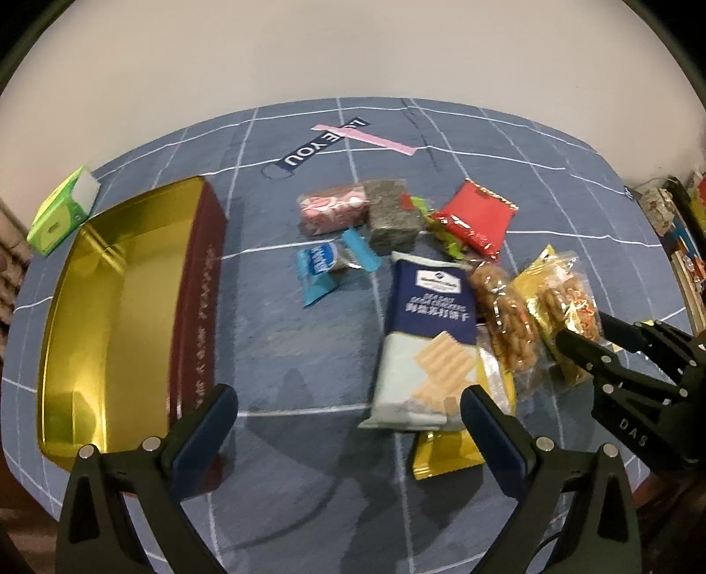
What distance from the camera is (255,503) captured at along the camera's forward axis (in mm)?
126

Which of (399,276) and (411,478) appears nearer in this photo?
(411,478)

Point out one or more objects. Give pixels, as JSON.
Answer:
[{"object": "gold tin", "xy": [110, 309]}]

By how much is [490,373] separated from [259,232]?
0.203m

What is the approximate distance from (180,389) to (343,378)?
9.6 centimetres

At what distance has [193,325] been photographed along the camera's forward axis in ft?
0.471

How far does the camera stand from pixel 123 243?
0.702 feet

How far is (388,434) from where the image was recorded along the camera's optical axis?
147 mm

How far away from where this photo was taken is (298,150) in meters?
0.264

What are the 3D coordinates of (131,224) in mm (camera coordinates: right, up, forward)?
(-221, 81, 203)

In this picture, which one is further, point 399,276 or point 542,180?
point 542,180

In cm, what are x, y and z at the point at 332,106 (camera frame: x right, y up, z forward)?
(-2.3, 28.6, 31.6)

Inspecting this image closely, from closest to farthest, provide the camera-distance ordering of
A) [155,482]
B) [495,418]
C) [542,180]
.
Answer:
1. [155,482]
2. [495,418]
3. [542,180]

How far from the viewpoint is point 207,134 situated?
30.0 cm

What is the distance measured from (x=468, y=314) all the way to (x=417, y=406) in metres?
0.066

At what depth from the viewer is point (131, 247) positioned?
21.1 cm

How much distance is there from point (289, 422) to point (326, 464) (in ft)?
0.112

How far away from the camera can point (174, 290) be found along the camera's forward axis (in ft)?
0.622
